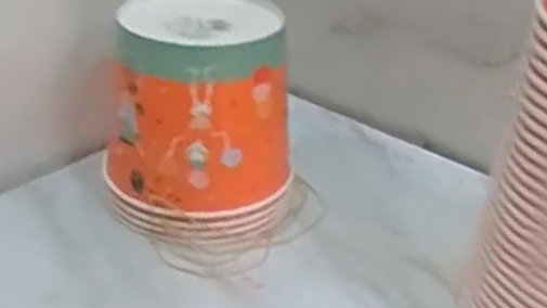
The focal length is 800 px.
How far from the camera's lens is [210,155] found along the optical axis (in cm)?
60.2

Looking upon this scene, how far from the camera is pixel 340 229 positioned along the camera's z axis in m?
0.674

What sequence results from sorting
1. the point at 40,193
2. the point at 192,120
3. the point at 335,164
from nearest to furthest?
the point at 192,120 < the point at 40,193 < the point at 335,164

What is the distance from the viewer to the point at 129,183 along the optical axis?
634mm

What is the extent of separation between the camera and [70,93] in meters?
0.722

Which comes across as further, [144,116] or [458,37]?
[458,37]

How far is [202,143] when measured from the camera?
59.9 centimetres

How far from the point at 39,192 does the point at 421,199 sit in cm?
33.9

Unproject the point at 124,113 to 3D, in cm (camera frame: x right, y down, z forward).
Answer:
(-11.5, -3.1, 61.0)

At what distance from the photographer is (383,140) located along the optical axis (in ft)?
2.635

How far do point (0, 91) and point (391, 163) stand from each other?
36.4 centimetres

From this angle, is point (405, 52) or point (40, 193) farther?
point (405, 52)

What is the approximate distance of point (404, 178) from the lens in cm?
75.6

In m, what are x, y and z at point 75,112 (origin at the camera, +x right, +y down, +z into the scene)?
(-0.183, -0.039, 0.732)

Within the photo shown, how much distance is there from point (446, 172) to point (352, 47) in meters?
0.154

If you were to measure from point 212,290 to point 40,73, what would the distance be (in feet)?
0.840

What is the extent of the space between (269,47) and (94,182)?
8.22 inches

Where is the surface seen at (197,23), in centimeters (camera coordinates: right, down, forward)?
(-6.0, -10.2, 63.5)

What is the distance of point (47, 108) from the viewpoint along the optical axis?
27.90 inches

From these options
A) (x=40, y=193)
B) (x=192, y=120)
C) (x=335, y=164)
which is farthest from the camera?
(x=335, y=164)

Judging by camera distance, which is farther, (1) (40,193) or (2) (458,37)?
(2) (458,37)

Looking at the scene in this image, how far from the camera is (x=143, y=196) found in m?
0.623
